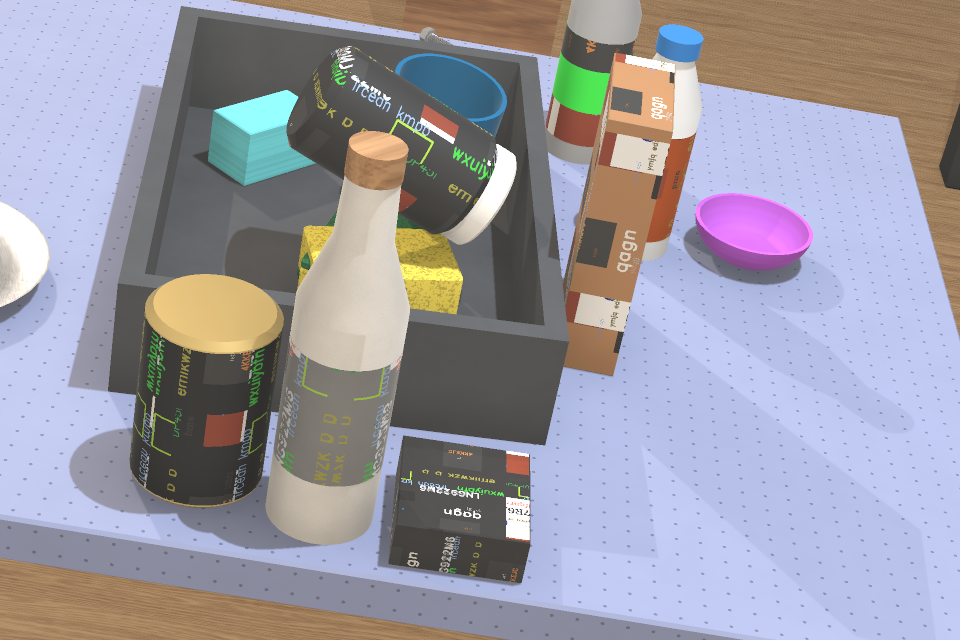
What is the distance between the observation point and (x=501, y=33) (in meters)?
3.25

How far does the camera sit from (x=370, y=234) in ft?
3.47

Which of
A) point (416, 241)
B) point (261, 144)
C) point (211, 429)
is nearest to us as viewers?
point (211, 429)

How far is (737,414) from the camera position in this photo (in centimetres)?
132.2

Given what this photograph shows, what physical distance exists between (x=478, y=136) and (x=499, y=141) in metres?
0.25

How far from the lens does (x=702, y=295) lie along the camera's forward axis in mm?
1439

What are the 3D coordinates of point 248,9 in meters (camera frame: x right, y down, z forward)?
(-0.187, -0.251, 1.701)

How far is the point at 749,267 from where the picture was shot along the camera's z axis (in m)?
1.46

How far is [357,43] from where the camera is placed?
1.51 metres

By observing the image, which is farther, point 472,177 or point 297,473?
point 472,177

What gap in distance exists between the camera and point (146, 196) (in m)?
1.28

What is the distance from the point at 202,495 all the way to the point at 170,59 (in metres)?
0.41

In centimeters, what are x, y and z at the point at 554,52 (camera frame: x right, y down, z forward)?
(12.4, -44.7, 351.6)

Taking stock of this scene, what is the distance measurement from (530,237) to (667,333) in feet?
0.40

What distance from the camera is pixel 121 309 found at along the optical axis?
119.9 centimetres

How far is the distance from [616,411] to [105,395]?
312mm

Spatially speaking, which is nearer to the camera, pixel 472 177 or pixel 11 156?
pixel 472 177
